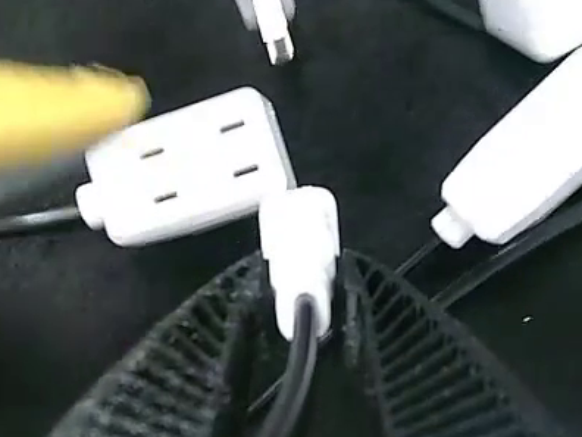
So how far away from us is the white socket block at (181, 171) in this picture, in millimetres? 171 millimetres, roughly.
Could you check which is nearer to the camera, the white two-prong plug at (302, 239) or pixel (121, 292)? The white two-prong plug at (302, 239) is in front.
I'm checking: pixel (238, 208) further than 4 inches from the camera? yes
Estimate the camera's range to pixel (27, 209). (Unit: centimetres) Its depth is about 19.9 centimetres.
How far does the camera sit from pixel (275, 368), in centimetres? That's 18.1 centimetres.
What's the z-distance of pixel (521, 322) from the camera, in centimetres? Roughly 17.4 centimetres from the viewpoint.
